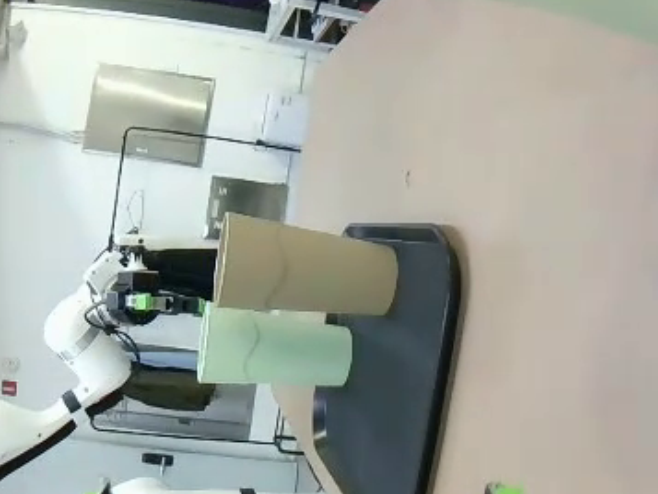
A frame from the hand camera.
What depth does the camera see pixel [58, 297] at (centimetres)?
404.8 centimetres
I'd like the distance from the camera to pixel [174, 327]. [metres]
4.222 metres
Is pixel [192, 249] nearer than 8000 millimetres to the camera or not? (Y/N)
Y
